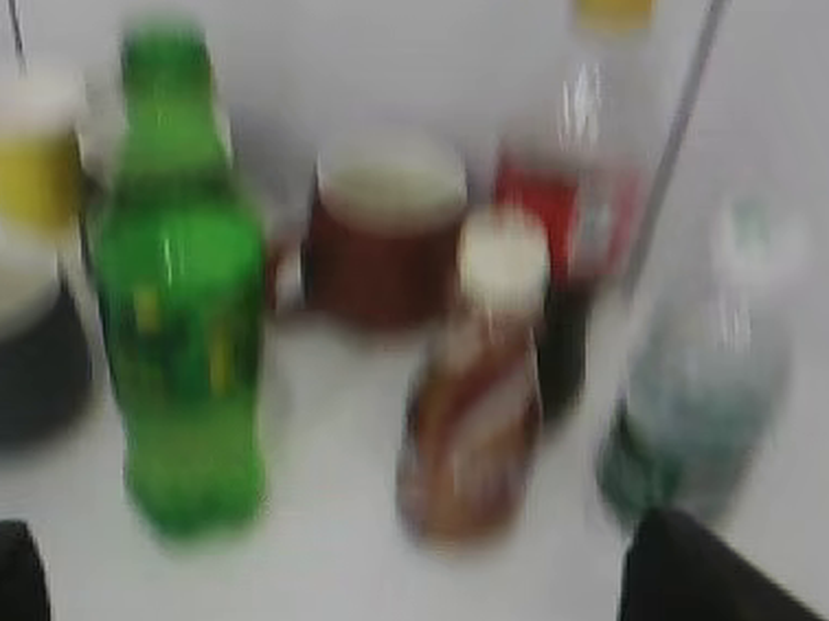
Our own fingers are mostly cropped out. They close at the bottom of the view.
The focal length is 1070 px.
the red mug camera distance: 412 millimeters
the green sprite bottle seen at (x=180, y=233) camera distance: 267 millimeters
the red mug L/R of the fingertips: Right
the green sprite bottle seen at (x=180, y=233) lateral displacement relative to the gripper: Left 37 millimeters
